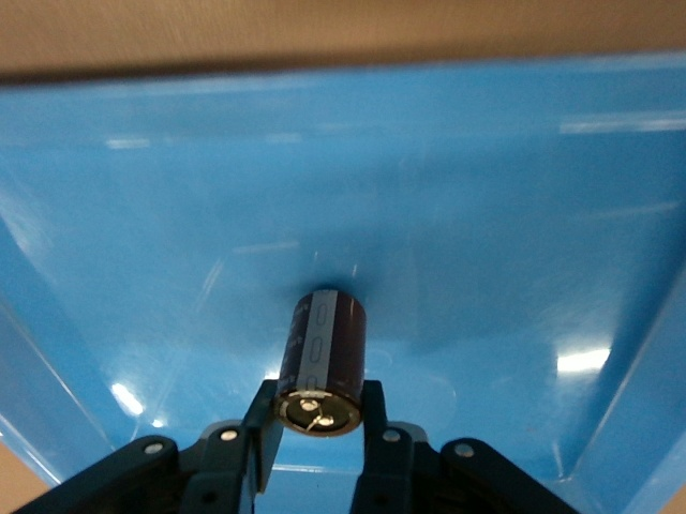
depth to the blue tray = 14 cm
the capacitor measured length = 5 cm
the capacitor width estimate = 3 cm
